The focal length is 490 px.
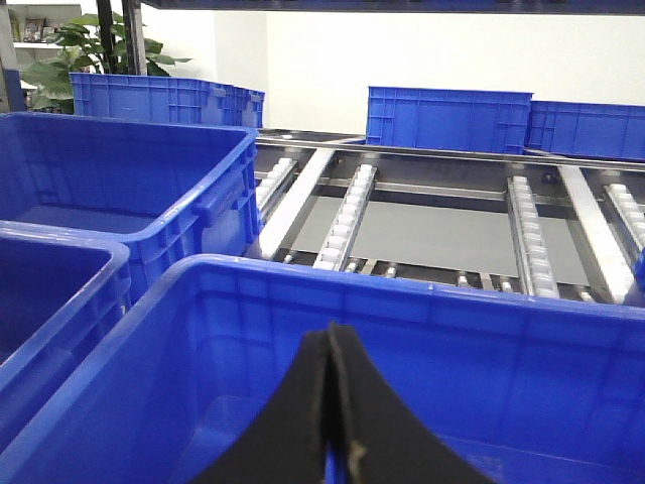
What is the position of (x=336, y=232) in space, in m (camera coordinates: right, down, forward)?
(0.027, 0.003, 0.809)

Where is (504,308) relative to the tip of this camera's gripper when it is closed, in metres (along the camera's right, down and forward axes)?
(0.135, 0.026, 0.257)

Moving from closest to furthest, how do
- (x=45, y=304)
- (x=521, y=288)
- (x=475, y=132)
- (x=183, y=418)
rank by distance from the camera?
(x=183, y=418), (x=45, y=304), (x=521, y=288), (x=475, y=132)

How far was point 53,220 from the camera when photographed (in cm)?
80.5

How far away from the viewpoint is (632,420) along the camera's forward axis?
39.7 cm

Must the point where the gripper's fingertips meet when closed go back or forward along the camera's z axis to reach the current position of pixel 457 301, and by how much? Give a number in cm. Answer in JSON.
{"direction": "forward", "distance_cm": 26.3}

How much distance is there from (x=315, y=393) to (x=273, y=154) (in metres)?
1.038

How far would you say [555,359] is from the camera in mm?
385

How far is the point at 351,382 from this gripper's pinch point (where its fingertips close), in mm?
29

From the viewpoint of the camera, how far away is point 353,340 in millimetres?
105

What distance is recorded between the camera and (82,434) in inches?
12.09

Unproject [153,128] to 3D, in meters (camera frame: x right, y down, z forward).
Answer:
(-0.251, -0.154, 0.755)

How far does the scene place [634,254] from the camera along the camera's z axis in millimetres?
763

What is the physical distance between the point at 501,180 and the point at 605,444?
674 mm

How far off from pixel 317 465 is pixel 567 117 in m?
1.796

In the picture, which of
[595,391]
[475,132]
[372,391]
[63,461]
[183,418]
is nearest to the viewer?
[372,391]

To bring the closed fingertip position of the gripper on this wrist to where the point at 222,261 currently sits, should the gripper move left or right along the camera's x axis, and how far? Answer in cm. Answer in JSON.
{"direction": "left", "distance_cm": 8.6}

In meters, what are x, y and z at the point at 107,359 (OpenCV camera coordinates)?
(-0.139, 0.084, 0.328)

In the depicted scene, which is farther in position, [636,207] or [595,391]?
[636,207]

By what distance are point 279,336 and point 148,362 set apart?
11.5cm

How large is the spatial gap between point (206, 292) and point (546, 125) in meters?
1.522

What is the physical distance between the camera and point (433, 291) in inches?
15.11

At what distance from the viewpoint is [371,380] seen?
0.089m

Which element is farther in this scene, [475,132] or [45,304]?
[475,132]

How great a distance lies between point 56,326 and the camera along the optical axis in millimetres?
360

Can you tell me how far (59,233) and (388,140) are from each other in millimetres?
1074

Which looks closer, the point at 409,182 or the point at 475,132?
the point at 409,182
